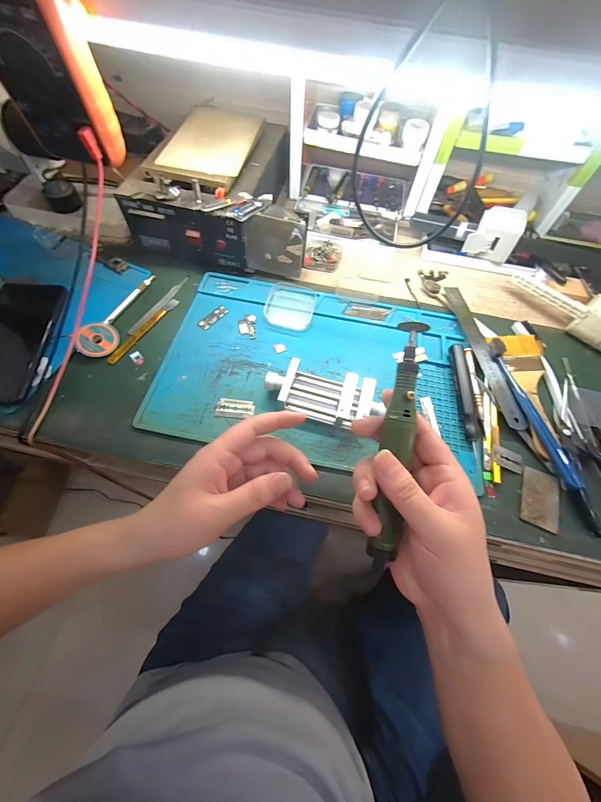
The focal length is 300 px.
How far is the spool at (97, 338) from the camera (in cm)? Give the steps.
Opposite edges: (75, 341), (119, 341)
True size ≈ 5.3 cm
Size in the image = 119 - 75 = 44 px
Depth = focal length × true size / size in the image = 300 × 5.3 / 44 = 36.1 cm
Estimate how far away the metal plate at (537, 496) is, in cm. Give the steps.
Opposite edges: (524, 466), (557, 534)
True size ≈ 7.9 cm
Size in the image = √((557 - 524)² + (534 - 466)²) = 76 px
Depth = focal length × true size / size in the image = 300 × 7.9 / 76 = 31.2 cm
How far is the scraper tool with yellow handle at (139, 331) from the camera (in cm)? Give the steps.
Opposite edges: (109, 364), (171, 301)
True size ≈ 11.3 cm
Size in the image = √((171 - 109)² + (364 - 301)²) = 88 px
Depth = focal length × true size / size in the image = 300 × 11.3 / 88 = 38.5 cm
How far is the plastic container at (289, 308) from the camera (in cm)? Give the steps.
Opposite edges: (265, 302), (312, 315)
True size ≈ 6.6 cm
Size in the image = √((312 - 265)² + (315 - 302)²) = 49 px
Depth = focal length × true size / size in the image = 300 × 6.6 / 49 = 40.4 cm
